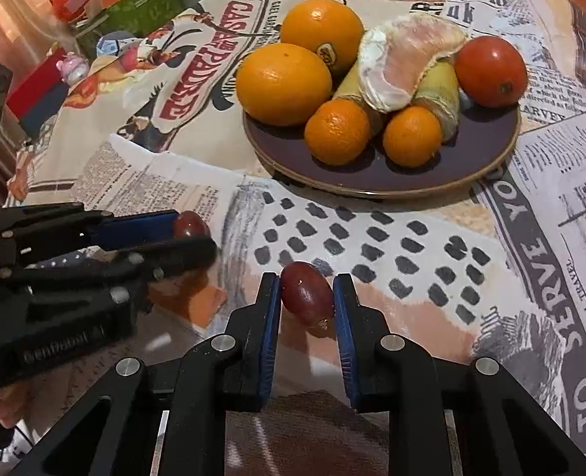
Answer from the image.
Between the point at 180,75 and the point at 310,224, the one closer to the camera is the point at 310,224.
Between the point at 521,150 and the point at 547,358, the lens is nearest to the point at 547,358.
Looking through the camera, the point at 513,51 is about 130 mm away.
The point at 547,358 and the point at 513,51 are 176 mm apart.
